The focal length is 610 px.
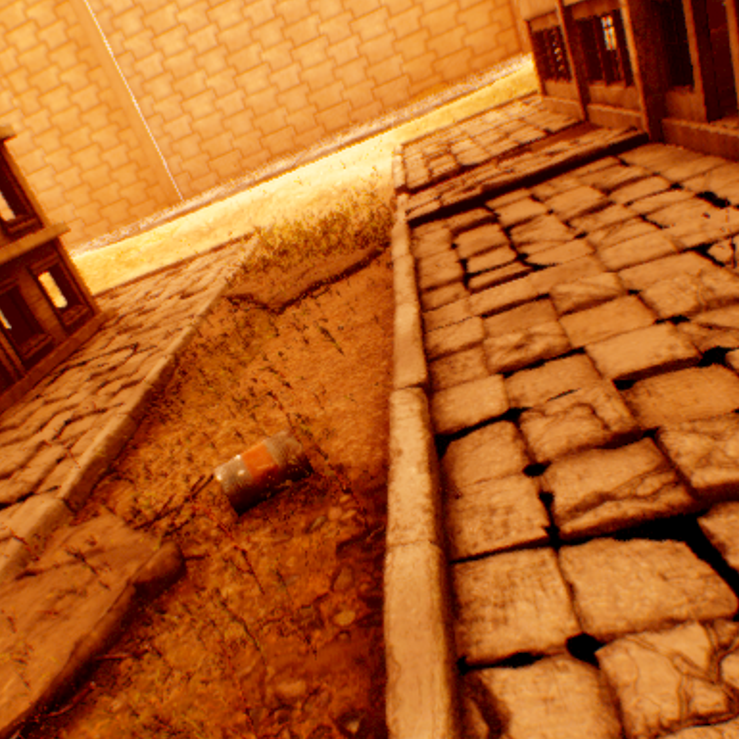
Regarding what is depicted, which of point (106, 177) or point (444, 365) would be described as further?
point (106, 177)

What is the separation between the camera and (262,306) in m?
13.2

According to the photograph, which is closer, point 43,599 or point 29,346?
point 43,599

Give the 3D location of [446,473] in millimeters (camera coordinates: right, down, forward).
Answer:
(634, 888, 5329)

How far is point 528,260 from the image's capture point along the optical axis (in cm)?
915

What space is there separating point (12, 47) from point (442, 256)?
41952 mm

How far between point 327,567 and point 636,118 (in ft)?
40.1

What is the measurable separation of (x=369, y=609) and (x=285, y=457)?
6.98 ft

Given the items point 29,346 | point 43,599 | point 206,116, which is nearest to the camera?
point 43,599

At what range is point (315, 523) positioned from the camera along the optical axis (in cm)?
541

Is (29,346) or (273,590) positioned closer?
(273,590)

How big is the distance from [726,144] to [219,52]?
3657cm

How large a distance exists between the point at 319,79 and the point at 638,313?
3779 cm

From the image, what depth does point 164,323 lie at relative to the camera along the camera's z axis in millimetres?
16631

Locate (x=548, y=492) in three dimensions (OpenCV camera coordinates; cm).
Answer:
(129, 90, 462)

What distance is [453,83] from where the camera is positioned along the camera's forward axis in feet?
127

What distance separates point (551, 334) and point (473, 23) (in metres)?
37.5

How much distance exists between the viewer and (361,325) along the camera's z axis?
10487mm

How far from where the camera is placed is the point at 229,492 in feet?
19.4

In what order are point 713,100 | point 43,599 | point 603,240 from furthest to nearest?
point 713,100 → point 603,240 → point 43,599

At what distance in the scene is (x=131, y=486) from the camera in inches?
337

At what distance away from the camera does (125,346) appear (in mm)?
15766

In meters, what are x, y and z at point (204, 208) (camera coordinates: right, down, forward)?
(-9.06, -8.74, 32.71)
